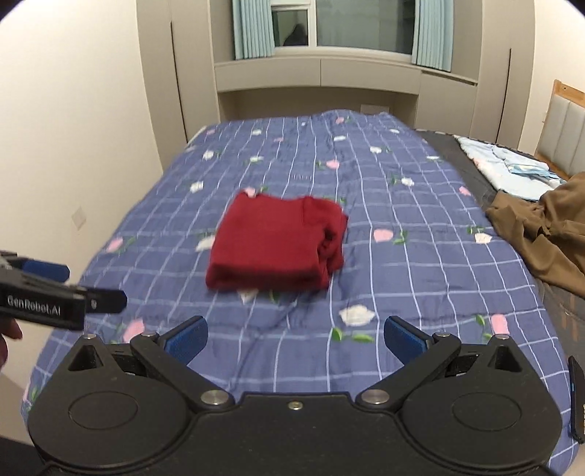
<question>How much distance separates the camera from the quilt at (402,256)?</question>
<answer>472 millimeters</answer>
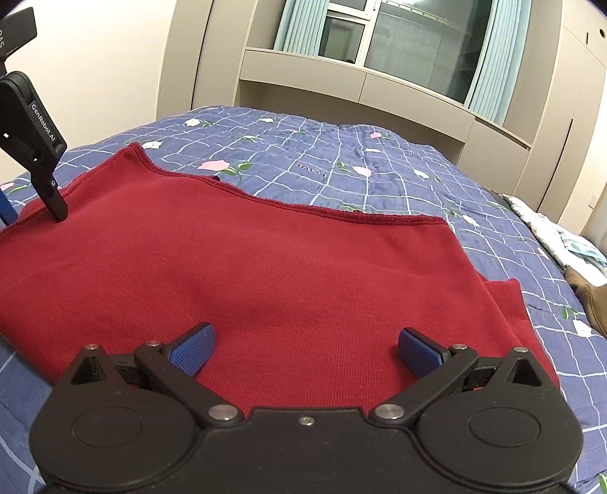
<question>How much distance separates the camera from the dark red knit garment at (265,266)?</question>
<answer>195 millimeters</answer>
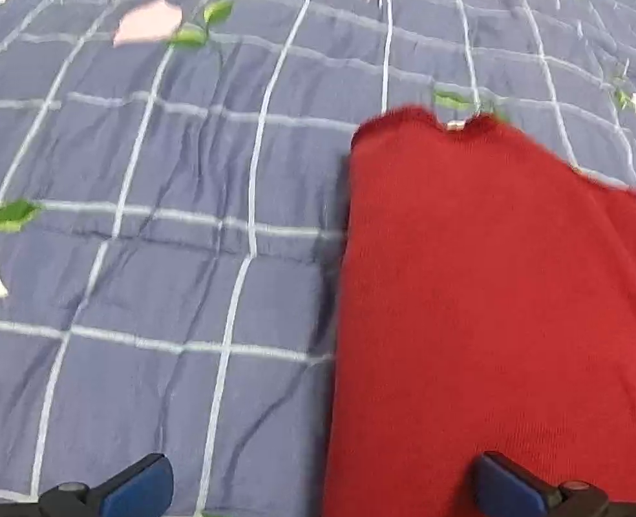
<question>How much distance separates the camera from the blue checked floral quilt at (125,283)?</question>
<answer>192 millimeters</answer>
